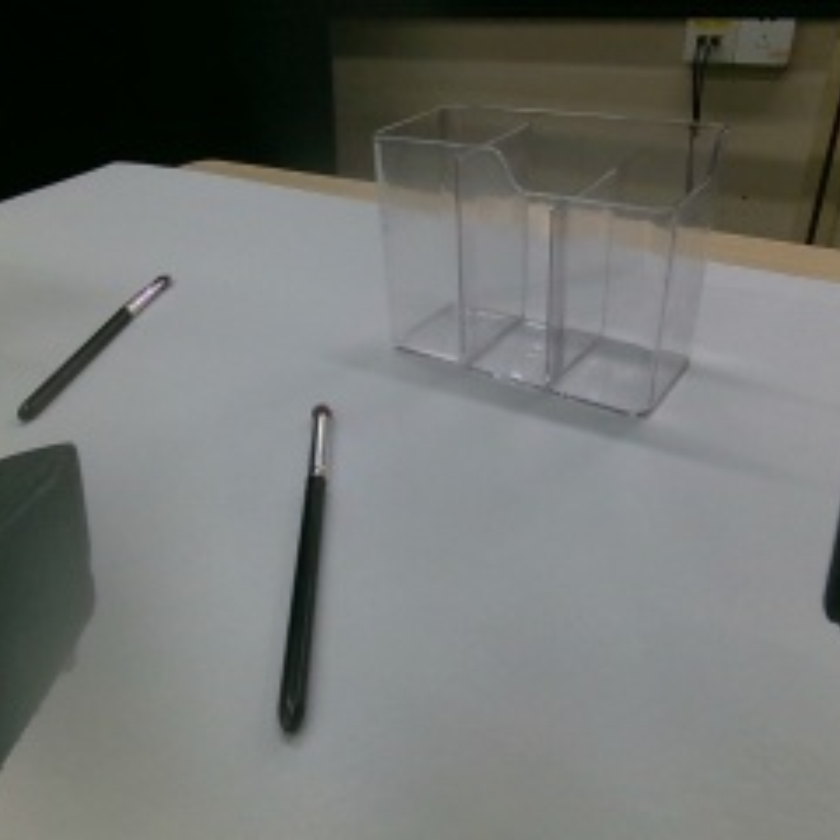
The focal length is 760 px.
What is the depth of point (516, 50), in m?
1.518
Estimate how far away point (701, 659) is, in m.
0.206
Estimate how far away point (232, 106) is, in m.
1.407
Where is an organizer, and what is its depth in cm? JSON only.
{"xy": [544, 204], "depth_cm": 28.0}
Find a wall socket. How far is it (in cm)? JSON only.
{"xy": [750, 43], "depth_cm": 128.8}
